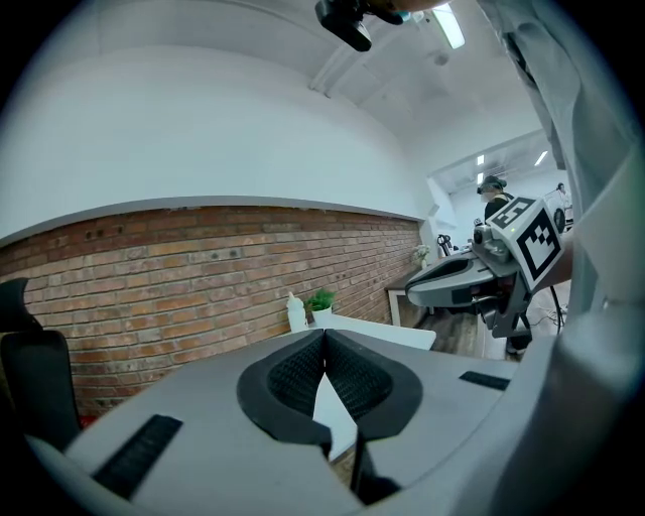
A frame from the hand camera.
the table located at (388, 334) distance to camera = 55.9 cm.
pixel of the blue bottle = No blue bottle in this image.
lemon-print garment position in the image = No lemon-print garment visible.
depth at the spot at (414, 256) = 191.0 cm.
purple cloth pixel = Purple cloth not found.
